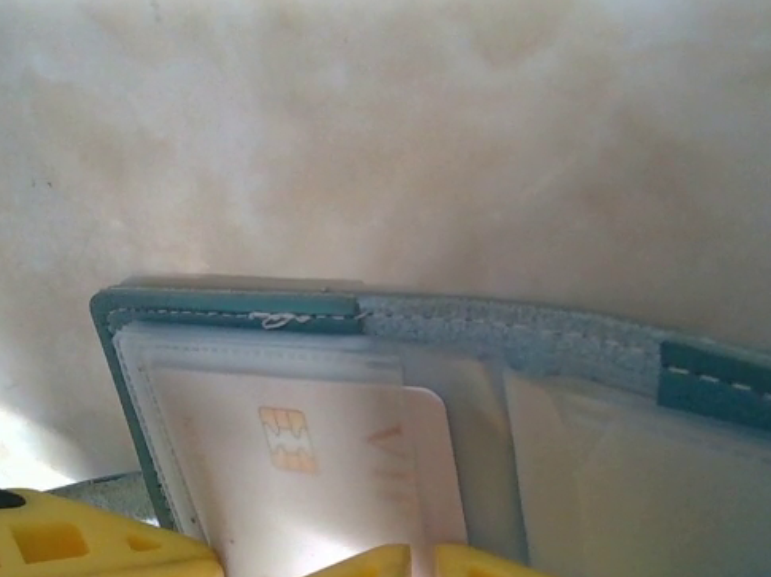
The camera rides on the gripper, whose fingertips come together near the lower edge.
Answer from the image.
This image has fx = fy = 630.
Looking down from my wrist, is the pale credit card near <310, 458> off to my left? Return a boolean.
True

